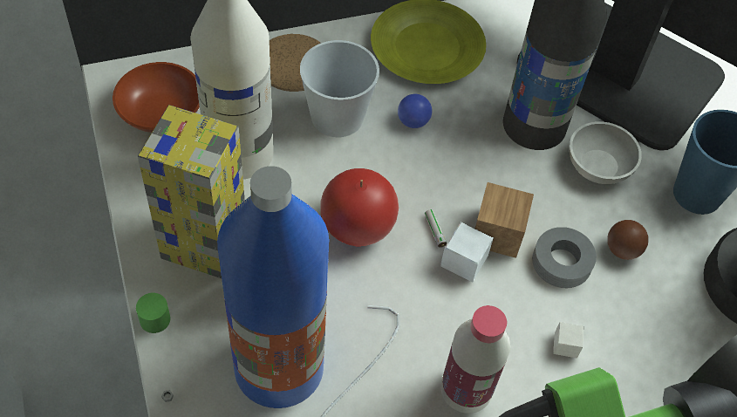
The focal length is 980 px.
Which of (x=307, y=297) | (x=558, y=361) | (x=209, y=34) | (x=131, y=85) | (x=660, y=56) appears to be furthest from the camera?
(x=660, y=56)

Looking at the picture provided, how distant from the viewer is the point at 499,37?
4.053 ft

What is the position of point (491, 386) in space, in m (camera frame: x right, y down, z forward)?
(0.114, 0.164, 0.905)

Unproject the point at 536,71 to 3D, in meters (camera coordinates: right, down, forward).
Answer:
(0.179, -0.146, 1.038)

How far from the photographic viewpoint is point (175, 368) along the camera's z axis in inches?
37.72

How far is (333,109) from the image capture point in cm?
107.5

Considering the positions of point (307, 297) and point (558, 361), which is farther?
point (558, 361)

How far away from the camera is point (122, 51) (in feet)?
4.585

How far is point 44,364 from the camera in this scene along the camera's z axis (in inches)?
72.50

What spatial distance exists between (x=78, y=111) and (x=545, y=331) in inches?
58.43

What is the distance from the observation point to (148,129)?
1.085 meters

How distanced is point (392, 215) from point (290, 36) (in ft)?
1.053

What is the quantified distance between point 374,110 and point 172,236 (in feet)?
1.004

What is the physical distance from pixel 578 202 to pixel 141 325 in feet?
1.618

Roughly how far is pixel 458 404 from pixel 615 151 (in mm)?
377

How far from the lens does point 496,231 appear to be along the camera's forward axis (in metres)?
1.023

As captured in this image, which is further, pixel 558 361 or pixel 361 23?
pixel 361 23

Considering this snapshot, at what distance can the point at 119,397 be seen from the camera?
5.948 ft

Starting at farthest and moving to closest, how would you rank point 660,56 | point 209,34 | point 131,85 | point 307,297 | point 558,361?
point 660,56
point 131,85
point 558,361
point 209,34
point 307,297

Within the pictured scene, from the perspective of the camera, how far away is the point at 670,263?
3.476 feet

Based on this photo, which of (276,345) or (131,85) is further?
(131,85)

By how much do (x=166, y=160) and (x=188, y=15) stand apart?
0.555m

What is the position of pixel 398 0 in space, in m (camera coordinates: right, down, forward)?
(0.045, -0.315, 1.480)
